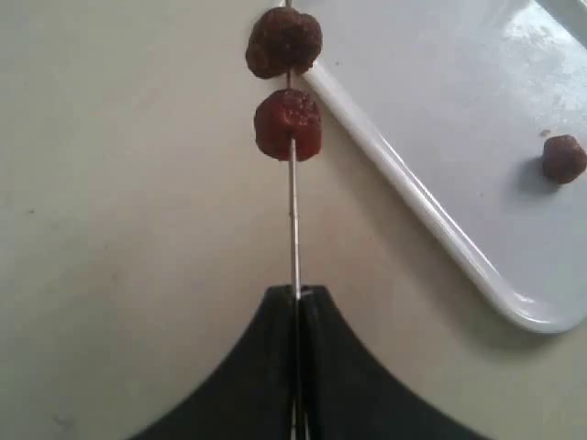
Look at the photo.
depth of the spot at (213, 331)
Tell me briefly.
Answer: In camera coordinates, the spot at (213, 331) has a depth of 232 mm.
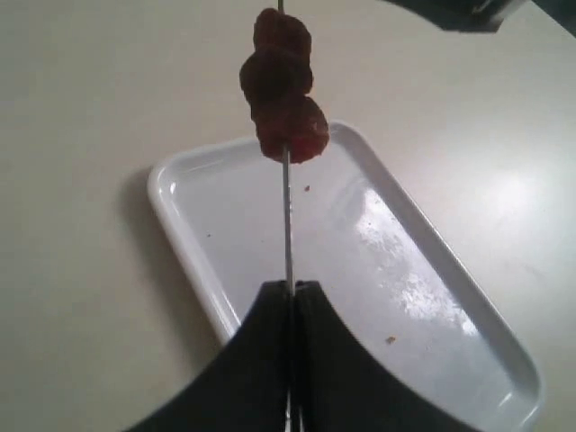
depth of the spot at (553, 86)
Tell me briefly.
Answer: In camera coordinates, the spot at (553, 86) has a depth of 599 mm.
